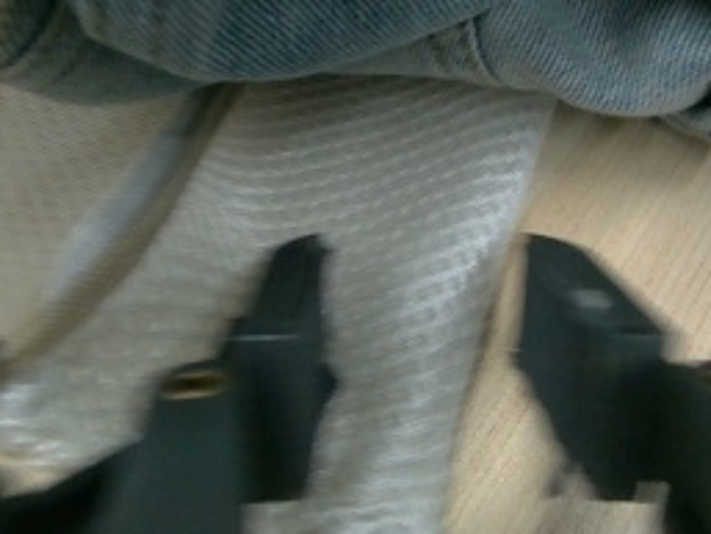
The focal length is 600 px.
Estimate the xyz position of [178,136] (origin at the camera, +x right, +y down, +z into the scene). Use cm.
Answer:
(-3.4, -2.5, 11.6)

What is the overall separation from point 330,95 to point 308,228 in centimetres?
3.3

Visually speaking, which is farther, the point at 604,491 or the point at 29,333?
the point at 29,333

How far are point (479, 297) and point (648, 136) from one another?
0.07m

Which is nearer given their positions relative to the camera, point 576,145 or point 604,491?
point 604,491

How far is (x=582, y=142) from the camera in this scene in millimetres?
126

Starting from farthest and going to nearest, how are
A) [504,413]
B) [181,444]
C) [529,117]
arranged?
[529,117] > [504,413] > [181,444]

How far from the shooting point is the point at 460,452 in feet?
0.30

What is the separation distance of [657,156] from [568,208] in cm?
3.4

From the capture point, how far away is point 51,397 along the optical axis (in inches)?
3.78

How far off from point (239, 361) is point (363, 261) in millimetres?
36

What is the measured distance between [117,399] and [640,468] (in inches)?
2.97

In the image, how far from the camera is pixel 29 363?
0.10 metres

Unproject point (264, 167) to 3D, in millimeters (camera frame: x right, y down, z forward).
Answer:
(-17, -19, 113)

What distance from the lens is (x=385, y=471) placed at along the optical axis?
0.09m

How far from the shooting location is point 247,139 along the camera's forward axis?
0.381ft

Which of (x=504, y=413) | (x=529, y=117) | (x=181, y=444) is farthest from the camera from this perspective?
(x=529, y=117)

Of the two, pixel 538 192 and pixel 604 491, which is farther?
pixel 538 192

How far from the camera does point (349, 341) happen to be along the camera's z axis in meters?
0.10

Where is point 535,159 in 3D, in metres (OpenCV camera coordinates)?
(0.035, -0.021, 0.114)

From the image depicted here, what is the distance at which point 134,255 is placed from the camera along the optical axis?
103 millimetres

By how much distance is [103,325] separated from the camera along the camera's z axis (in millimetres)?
100

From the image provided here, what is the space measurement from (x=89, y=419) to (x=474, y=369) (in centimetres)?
6.0
